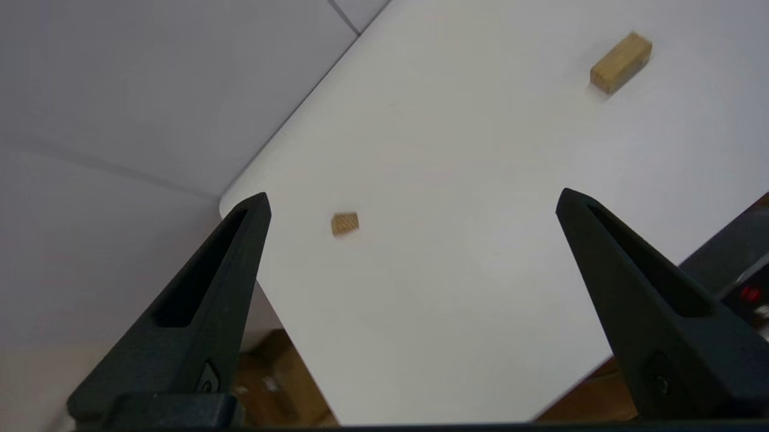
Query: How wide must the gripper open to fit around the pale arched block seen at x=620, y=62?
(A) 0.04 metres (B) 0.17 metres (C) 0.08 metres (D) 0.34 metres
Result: (A) 0.04 metres
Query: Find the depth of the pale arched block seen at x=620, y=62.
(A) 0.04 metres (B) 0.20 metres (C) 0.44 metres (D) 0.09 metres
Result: (C) 0.44 metres
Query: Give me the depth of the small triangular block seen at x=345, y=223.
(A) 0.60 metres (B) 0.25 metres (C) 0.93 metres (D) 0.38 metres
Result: (A) 0.60 metres
